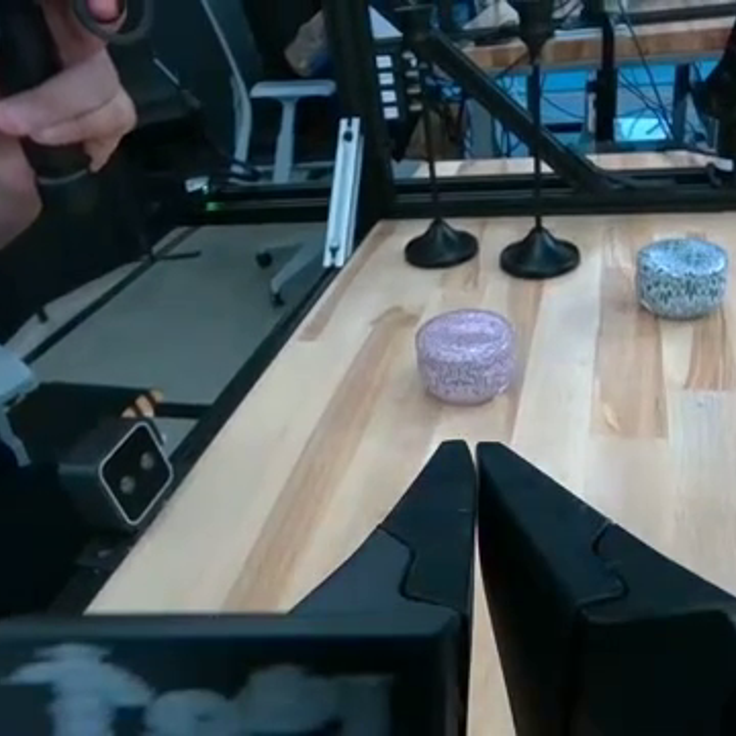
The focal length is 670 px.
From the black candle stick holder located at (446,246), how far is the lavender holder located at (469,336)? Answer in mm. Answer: Approx. 206 millimetres
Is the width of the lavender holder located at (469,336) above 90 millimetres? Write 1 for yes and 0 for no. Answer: 0
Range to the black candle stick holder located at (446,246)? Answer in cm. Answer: Approx. 59.8 centimetres
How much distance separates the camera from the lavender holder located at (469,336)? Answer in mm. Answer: Approx. 413 millimetres
